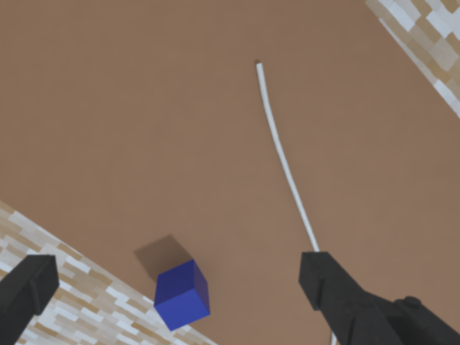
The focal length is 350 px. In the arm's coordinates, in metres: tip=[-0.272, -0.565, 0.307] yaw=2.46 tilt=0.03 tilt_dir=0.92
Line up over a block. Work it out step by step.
Block: pixel (182, 295)
Going straight down, the gripper lands at: (185, 150)
Error right in the image ≈ -0.004 m
Error up in the image ≈ -0.132 m
Image right, in the arm's axes = (cos(yaw), sin(yaw)) = (cos(2.46), sin(2.46)) = (-0.777, 0.630)
Image up, in the arm's axes = (-sin(yaw), cos(yaw)) = (-0.630, -0.777)
Move = error right * image right + error up * image up = -0.004 * (-0.777, 0.630) + (-0.132) * (-0.630, -0.777) = (0.086, 0.100) m
New position = tip + move = (-0.272, -0.565) + (0.086, 0.100) = (-0.186, -0.465) m
Length of the move = sqrt(0.086^2 + 0.100^2) = 0.132 m
Lined up to begin with (within 0.02 m)? 0.132 >= 0.02, so no
